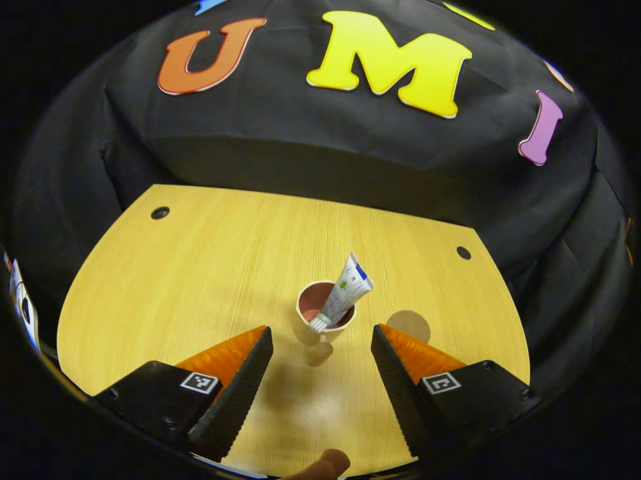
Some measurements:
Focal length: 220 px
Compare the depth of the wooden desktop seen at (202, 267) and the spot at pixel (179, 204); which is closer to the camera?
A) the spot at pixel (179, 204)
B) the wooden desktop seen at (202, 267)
B)
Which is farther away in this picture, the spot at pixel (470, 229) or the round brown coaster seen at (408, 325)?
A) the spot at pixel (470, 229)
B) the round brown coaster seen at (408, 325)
A)
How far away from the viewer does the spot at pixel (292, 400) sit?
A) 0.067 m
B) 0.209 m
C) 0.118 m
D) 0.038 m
B)
